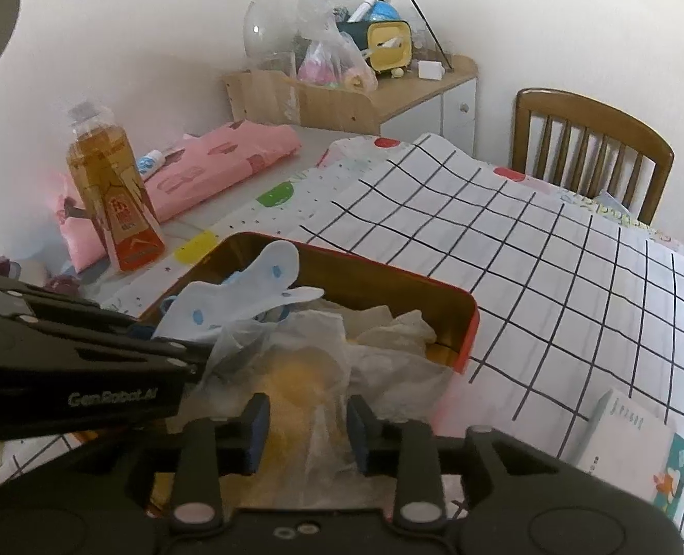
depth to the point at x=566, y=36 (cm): 71.7
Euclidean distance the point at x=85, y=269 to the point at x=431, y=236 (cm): 37.9
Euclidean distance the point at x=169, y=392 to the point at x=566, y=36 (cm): 111.1
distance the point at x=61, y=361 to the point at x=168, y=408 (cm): 4.3
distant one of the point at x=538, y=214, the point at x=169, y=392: point at x=538, y=214
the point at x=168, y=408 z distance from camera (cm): 11.0
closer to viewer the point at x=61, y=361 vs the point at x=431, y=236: point at x=61, y=361
